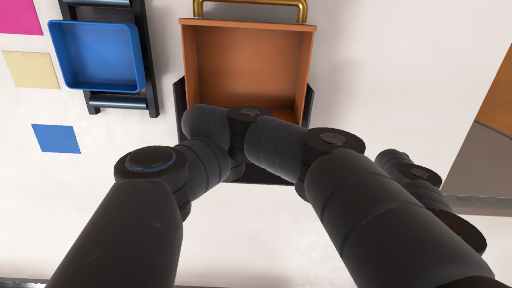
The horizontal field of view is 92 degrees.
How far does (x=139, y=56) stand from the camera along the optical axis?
1.401 ft

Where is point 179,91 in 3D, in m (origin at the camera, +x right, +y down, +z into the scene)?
(-0.130, -0.089, 0.419)

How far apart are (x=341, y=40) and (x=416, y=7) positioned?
0.431 feet

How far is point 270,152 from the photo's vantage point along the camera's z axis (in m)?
0.098

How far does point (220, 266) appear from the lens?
2.426ft

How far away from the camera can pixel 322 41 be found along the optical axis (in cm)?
45.1

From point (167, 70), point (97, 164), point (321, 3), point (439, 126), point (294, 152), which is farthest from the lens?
point (97, 164)

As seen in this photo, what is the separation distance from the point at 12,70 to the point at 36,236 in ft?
1.566

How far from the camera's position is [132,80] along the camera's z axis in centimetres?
45.8

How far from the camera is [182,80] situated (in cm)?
43.2

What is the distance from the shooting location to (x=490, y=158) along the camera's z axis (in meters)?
0.903

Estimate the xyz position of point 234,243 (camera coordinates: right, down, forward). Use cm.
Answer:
(-6.1, 28.0, 69.4)

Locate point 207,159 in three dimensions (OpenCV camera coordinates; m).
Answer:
(-0.021, 0.007, 0.109)

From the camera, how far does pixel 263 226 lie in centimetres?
66.3

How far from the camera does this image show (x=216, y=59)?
0.458 metres

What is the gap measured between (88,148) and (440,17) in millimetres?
753

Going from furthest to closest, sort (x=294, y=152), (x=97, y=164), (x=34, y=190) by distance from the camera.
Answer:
(x=34, y=190) → (x=97, y=164) → (x=294, y=152)

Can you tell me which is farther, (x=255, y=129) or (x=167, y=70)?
(x=167, y=70)

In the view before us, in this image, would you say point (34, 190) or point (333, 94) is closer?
point (333, 94)

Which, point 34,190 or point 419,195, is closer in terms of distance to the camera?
point 419,195

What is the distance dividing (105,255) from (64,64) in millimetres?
498

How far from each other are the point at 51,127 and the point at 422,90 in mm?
782

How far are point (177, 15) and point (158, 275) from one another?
0.470 m
